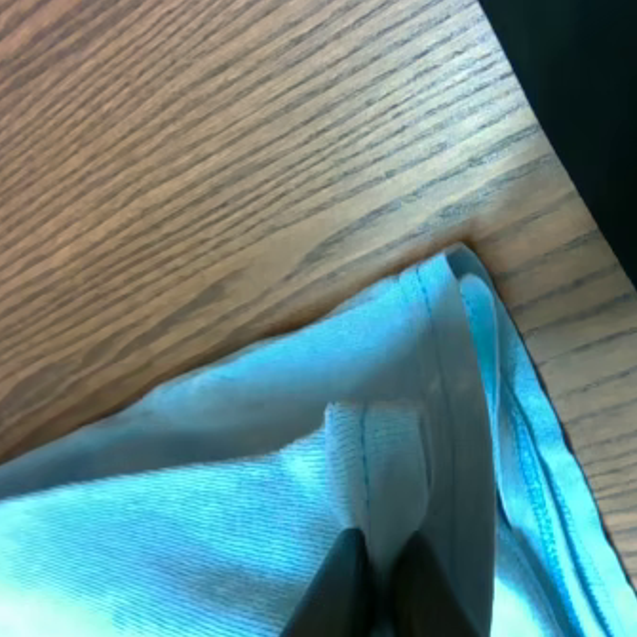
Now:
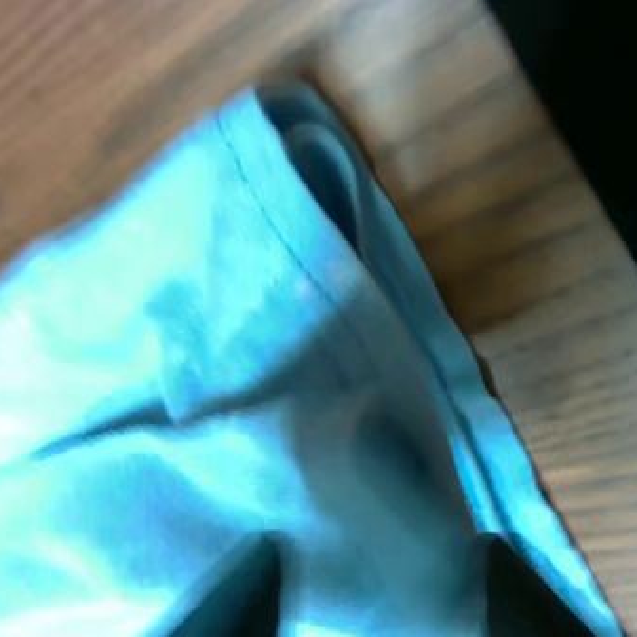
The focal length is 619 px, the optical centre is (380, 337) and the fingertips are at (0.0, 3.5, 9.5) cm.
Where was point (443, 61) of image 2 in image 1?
[549, 222]
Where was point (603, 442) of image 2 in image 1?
out of view
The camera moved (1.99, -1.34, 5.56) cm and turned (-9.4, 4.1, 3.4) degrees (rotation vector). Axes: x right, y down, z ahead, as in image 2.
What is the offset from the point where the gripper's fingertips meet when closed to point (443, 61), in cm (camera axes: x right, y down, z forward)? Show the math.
Match in image 1: (549, 222)
Lens distortion: small
With the camera's turn undone = (549, 222) rotated by (9.4, -4.1, -3.4) degrees = (499, 107)
Shift in x = 499 - 443 = 56 px
Pixels from centre = 499 - 380 = 119 px
Depth = (focal length · move right - pixels from centre · move ahead) / shift = (619 · 1.99 - 119 · 5.56) / 56 = (1231.81 - 661.64) / 56 = 570.17 / 56 = 10.2 cm
Right of the camera = (x - centre x) · depth / focal length = (443 - 380) · 10.2 / 619 = 1.0 cm
Down from the camera = (y - centre y) · depth / focal length = (61 - 337) · 10.2 / 619 = -4.5 cm
Offset = (right, down, depth) - fingertips = (1.0, -4.5, 10.2) - (0.0, 3.5, 9.5) = (1.0, -8.0, 0.7) cm
Is that point where the fingertips would close? no
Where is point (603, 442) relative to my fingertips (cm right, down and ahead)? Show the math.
Match in image 1: out of view, so can't triangulate
Depth by eye ≈ 14.4 cm
Right of the camera = (x - centre x) · depth / focal length = (603 - 380) · 14.4 / 619 = 5.2 cm
Down from the camera = (y - centre y) · depth / focal length = (442 - 337) · 14.4 / 619 = 2.4 cm
Offset = (right, down, depth) - fingertips = (5.2, 2.4, 14.4) - (0.0, 3.5, 9.5) = (5.2, -1.1, 4.9) cm
Is that point where the fingertips would close? no
